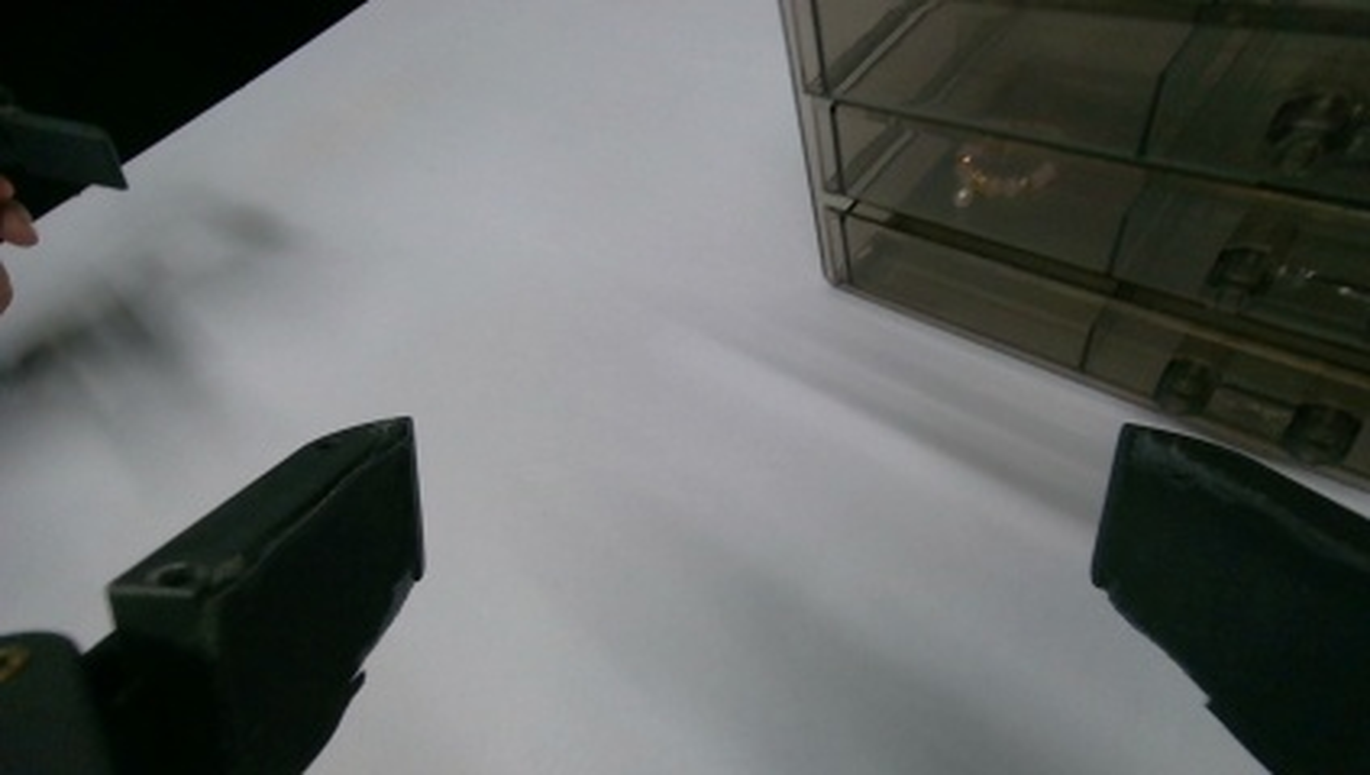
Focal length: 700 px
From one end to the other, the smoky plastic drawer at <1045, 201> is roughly 6.8 cm.
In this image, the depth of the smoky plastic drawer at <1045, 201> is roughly 15.3 cm.
